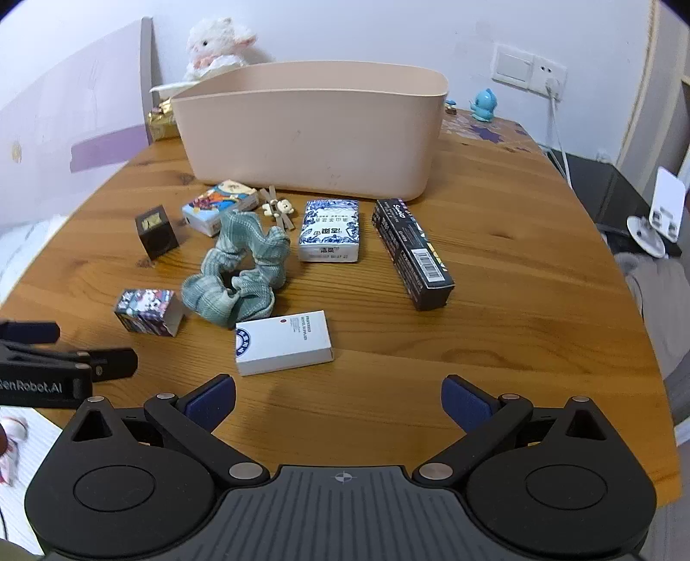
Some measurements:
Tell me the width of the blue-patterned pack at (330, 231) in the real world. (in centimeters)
~4.7 centimeters
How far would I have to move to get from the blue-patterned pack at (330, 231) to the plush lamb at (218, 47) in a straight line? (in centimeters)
~53.9 centimeters
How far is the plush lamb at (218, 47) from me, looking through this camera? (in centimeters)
~44.5 centimeters
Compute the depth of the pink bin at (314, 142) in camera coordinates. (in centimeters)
~26.4 centimeters
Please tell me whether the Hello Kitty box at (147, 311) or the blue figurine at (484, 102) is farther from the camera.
the blue figurine
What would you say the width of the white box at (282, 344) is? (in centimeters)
~3.4 centimeters
